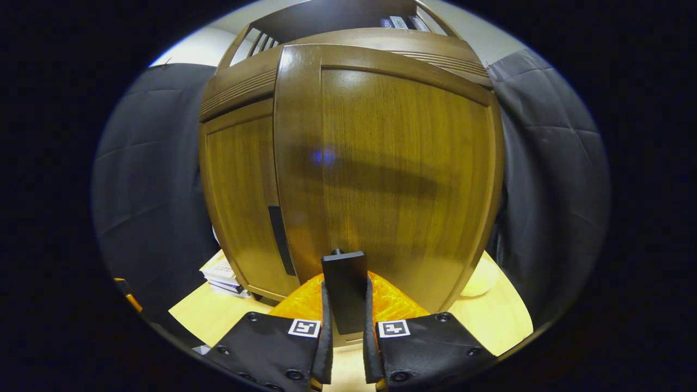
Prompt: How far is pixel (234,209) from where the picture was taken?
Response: 299 millimeters.

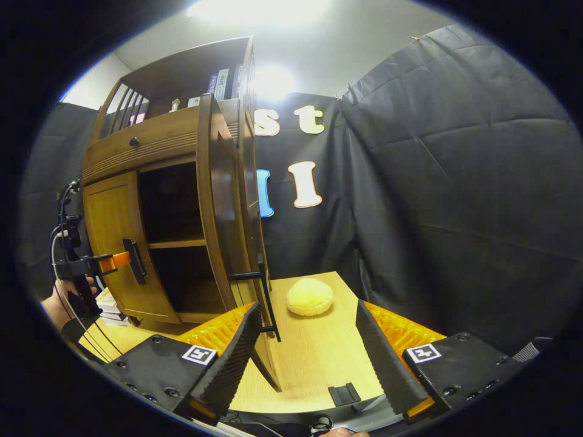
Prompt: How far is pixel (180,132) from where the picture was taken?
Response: 380 millimeters.

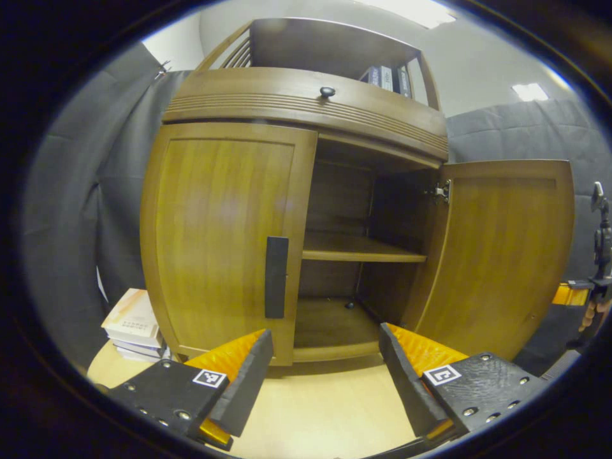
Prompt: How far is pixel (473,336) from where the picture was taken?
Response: 204 millimeters.

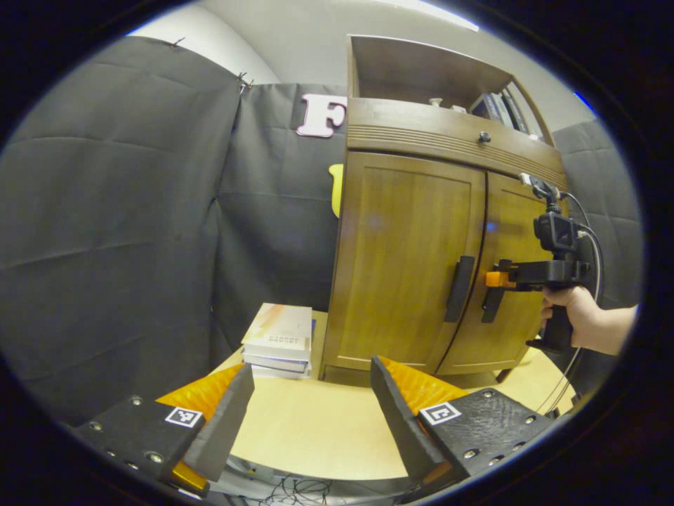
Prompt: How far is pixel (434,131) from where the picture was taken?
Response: 322 millimeters.

